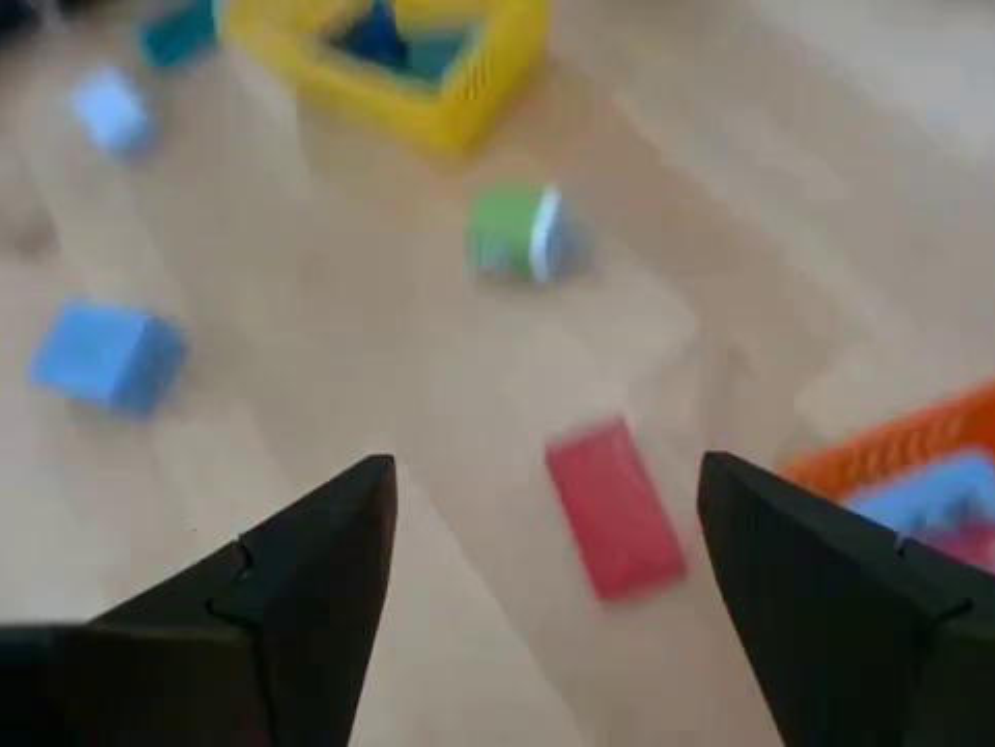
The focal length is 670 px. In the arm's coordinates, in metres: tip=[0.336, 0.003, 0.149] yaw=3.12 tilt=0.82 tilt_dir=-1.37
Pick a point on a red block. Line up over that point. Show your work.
Red block: at (616, 509)
Spot straight below the gripper: (619, 592)
Error right in the picture ≈ 0.001 m
Error up in the picture ≈ 0.029 m
Picture right, in the arm's axes = (cos(yaw), sin(yaw)) = (cos(3.12), sin(3.12)) = (-1.000, 0.022)
Picture up, in the arm's axes = (-sin(yaw), cos(yaw)) = (-0.022, -1.000)
Move = error right × picture right + error up × picture up = 0.001 × (-1.000, 0.022) + 0.029 × (-0.022, -1.000) = (-0.002, -0.029) m
New position = tip + move = (0.336, 0.003) + (-0.002, -0.029) = (0.334, -0.026) m
Distance to move = √((-0.002)² + (-0.029)²) = 0.029 m
Lined up already (within 0.02 m)? 0.029 ≥ 0.02, so no
